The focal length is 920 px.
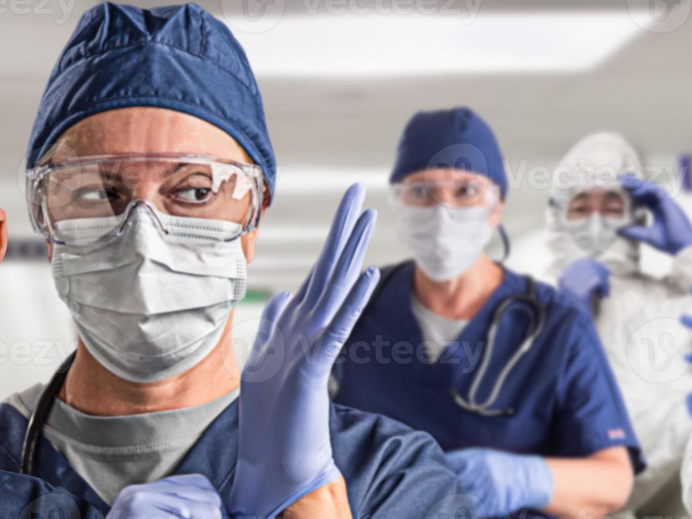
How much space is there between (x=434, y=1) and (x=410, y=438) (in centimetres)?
159

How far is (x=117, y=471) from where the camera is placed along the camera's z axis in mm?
1375

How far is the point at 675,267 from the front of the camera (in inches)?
137

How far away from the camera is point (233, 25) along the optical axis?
7.91 ft

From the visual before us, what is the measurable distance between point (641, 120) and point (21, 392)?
2852 mm

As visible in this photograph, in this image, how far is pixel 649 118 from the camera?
3611 mm

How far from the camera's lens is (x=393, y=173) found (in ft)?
7.57

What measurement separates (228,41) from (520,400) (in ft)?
3.74

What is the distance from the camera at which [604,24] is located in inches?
111

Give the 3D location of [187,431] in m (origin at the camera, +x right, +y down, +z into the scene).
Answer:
(-0.24, 0.26, 1.39)

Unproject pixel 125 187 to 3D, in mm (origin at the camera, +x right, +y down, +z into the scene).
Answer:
(-313, -102, 1306)

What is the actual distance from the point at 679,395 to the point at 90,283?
234 centimetres

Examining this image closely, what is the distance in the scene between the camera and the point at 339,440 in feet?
4.60

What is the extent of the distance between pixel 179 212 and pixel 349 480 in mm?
463

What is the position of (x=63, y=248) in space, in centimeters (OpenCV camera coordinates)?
(-41, -2, 134)

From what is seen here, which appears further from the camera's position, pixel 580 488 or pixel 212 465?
pixel 580 488

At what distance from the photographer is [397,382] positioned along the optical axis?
2.17 m

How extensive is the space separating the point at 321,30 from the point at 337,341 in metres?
1.67

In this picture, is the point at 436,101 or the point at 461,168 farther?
the point at 436,101

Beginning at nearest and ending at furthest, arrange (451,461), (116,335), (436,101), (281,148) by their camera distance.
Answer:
(116,335) → (451,461) → (281,148) → (436,101)

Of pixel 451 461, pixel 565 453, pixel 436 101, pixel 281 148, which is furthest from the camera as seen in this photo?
pixel 436 101

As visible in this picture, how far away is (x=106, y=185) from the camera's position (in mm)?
1316

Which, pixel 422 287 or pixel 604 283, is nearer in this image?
pixel 422 287
